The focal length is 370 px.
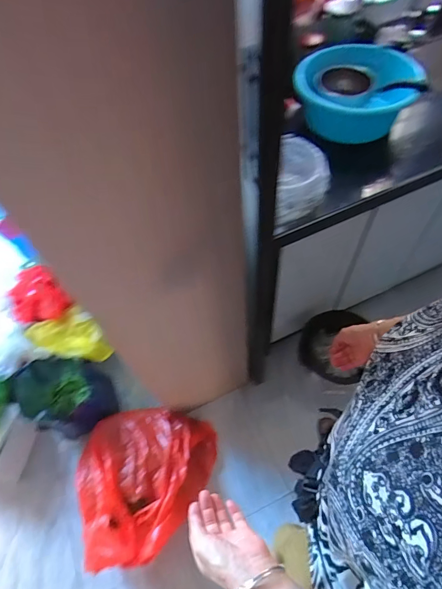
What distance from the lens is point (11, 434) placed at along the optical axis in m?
1.214

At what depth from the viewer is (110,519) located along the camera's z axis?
1.073 m

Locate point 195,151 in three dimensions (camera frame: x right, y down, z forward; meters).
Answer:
(-0.043, -0.240, 0.615)

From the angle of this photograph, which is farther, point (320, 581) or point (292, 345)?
point (292, 345)

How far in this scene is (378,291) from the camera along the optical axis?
152.8 cm

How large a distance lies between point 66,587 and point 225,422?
0.722 metres

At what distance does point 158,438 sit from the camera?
1222 millimetres

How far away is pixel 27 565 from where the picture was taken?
118.1cm

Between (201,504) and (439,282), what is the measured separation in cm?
149.2

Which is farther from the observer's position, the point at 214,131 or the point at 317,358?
the point at 317,358

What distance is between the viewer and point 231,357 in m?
1.257

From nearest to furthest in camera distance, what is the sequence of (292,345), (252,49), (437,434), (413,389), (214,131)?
(437,434) → (413,389) → (252,49) → (214,131) → (292,345)

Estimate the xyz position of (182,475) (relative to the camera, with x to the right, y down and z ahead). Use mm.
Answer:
(-124, 583, 1179)

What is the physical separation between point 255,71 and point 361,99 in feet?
2.102

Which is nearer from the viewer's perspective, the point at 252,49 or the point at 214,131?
the point at 252,49

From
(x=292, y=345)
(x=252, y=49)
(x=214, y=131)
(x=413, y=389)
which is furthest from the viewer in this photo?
(x=292, y=345)

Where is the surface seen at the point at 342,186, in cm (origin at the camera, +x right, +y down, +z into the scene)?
(35.4, -31.3, 106.4)

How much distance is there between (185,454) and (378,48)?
4.408 ft

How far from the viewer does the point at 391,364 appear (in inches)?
12.70

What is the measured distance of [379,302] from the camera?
5.179ft

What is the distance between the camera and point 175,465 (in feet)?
3.916

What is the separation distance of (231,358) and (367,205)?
0.655m

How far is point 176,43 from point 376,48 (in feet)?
2.748
